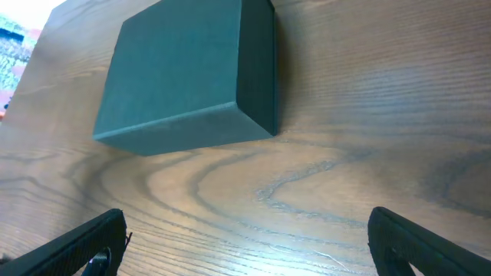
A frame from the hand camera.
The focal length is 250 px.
Prompt: Looking at this frame, how far are the fingertips from the dark teal-green matte box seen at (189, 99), in meters? No need to be exact.
Response: 0.16 metres

